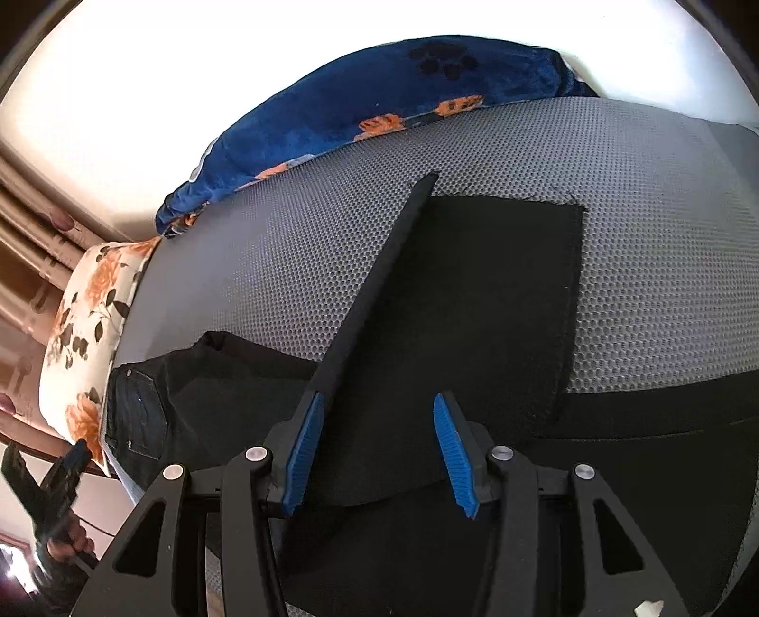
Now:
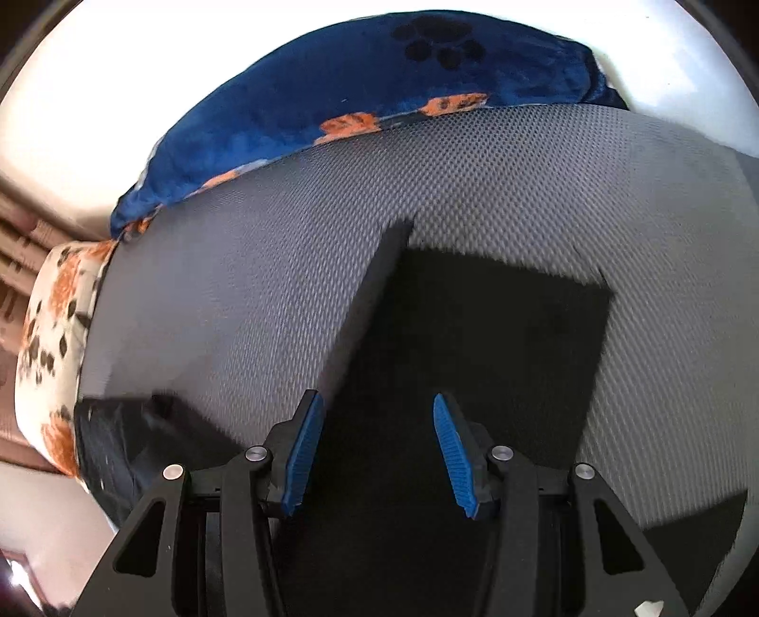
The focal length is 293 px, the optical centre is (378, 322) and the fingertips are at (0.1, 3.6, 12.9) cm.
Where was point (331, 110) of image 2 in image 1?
[367, 112]
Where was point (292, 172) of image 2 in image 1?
[334, 165]
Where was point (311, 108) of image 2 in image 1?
[351, 111]
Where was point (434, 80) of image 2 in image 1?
[442, 88]
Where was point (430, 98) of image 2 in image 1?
[441, 102]
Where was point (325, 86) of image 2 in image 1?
[361, 94]
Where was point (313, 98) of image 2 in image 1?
[352, 103]
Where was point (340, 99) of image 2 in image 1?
[374, 103]
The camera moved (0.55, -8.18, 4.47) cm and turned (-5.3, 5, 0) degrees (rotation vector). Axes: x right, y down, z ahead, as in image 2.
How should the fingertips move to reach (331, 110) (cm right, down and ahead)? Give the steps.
In image 1: (367, 112)
Lens distortion: too large to triangulate
Estimated depth ≈ 21.9 cm
Right of the camera ≈ -4.4 cm
Down from the camera ≈ -19.9 cm
Offset = (right, down, depth) − fingertips = (-4.4, -19.9, 21.9) − (0.1, 3.6, 12.9) = (-4.5, -23.5, 9.0) cm
Would closing now pinch that exact spot? no
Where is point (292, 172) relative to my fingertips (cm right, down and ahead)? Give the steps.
In image 1: (334, 165)
Lens distortion: too large to triangulate
Estimated depth ≈ 27.1 cm
Right of the camera ≈ -9.1 cm
Down from the camera ≈ -15.8 cm
Offset = (right, down, depth) − fingertips = (-9.1, -15.8, 27.1) − (0.1, 3.6, 12.9) = (-9.2, -19.4, 14.2) cm
Would closing now pinch that exact spot? no
